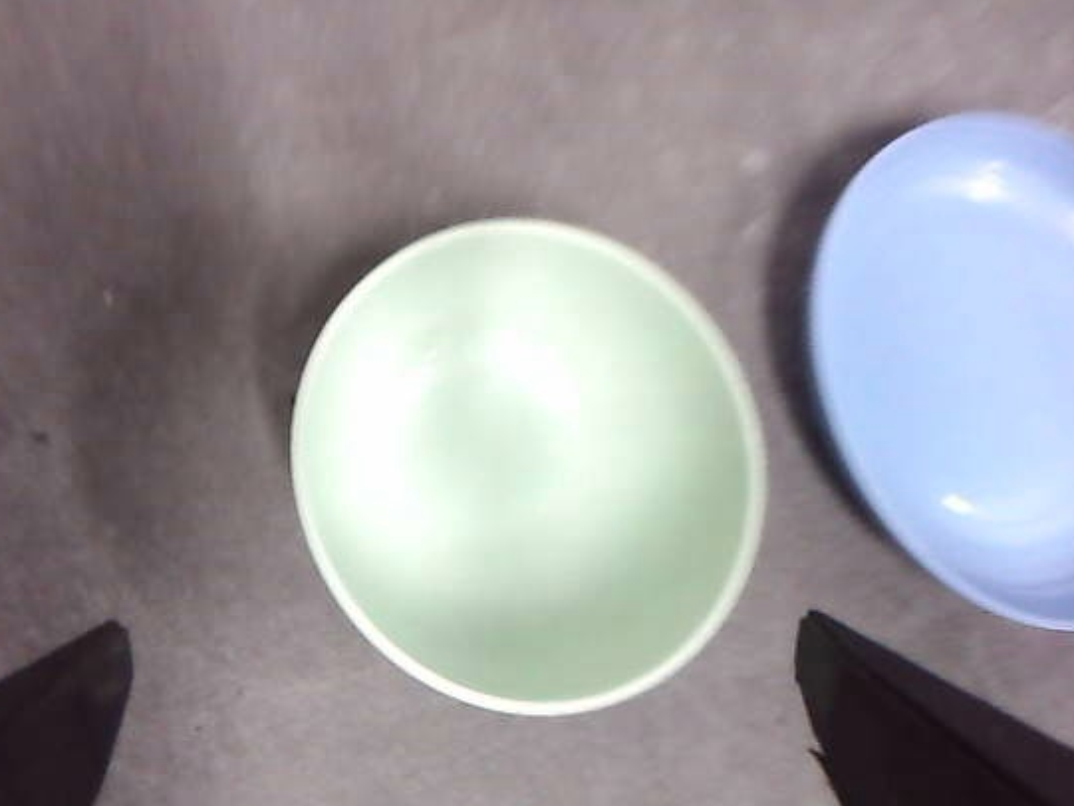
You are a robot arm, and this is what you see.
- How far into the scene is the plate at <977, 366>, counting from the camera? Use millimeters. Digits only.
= 354
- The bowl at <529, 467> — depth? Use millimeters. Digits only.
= 301
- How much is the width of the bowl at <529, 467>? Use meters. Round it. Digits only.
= 0.14
